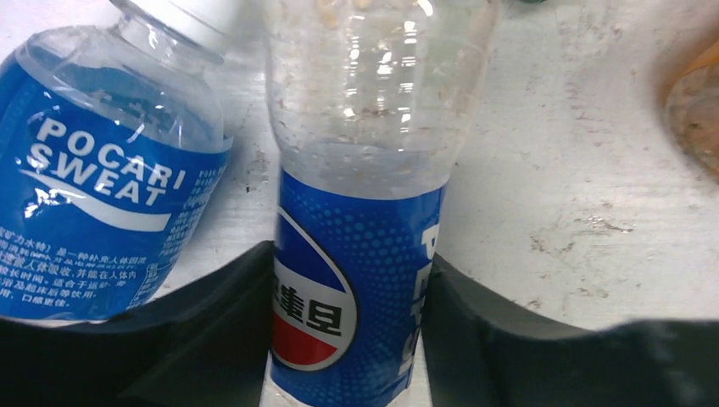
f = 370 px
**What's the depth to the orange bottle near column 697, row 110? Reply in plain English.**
The scene depth at the orange bottle near column 697, row 110 is 11.8 cm.

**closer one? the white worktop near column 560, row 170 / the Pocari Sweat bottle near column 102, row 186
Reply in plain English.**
Measured from the camera, the closer of the white worktop near column 560, row 170 and the Pocari Sweat bottle near column 102, row 186 is the Pocari Sweat bottle.

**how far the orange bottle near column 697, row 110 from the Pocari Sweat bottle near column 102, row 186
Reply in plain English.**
From the orange bottle near column 697, row 110 to the Pocari Sweat bottle near column 102, row 186 it is 18.2 cm.

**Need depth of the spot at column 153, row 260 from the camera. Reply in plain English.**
Measured from the camera, the spot at column 153, row 260 is 11.6 cm away.

